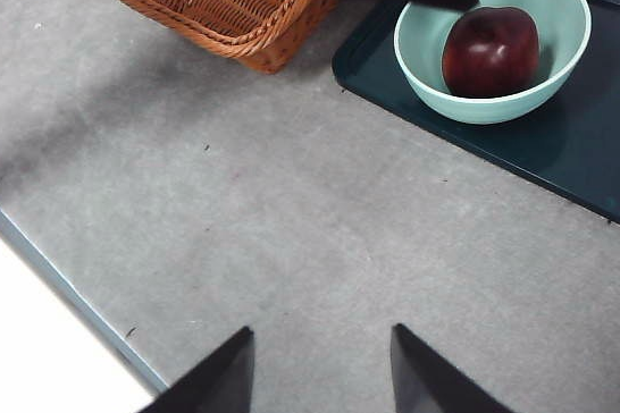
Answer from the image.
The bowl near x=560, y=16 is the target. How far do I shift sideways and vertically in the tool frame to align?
Move 6.2 in to the right and 2.9 in up.
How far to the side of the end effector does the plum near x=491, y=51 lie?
Just about 4.2 in to the right.
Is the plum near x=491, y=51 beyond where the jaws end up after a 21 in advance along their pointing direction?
no
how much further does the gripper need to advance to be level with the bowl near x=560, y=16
Approx. 10.3 in.
